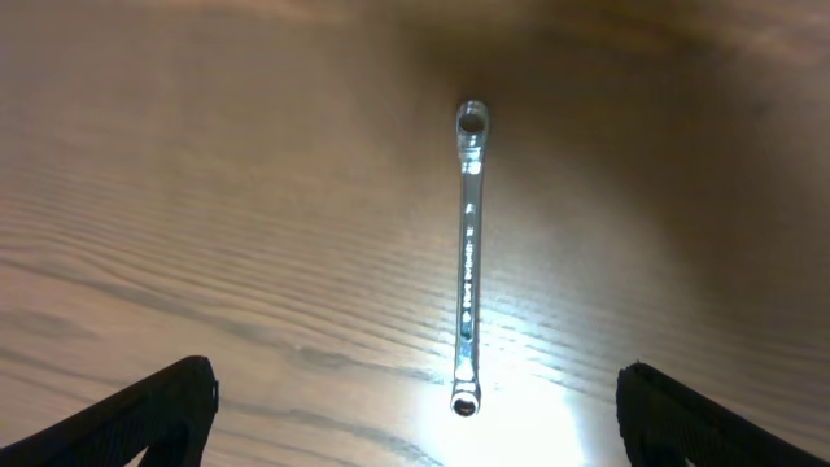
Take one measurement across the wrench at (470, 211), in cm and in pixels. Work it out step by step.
Real span ≈ 17.0 cm
Edge pixels: (466, 415), (473, 100)
Span in pixels = sqrt((473 - 466)^2 + (415 - 100)^2) = 315 px
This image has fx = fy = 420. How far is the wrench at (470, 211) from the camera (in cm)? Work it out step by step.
Depth = focal length * real span / span in pixels = 420 * 17.0 / 315 = 22.7 cm
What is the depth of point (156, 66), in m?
0.260
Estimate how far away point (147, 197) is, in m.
0.270
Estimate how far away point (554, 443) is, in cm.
22.8
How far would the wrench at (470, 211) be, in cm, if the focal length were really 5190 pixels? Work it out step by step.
Depth = focal length * real span / span in pixels = 5190 * 17.0 / 315 = 280.1 cm
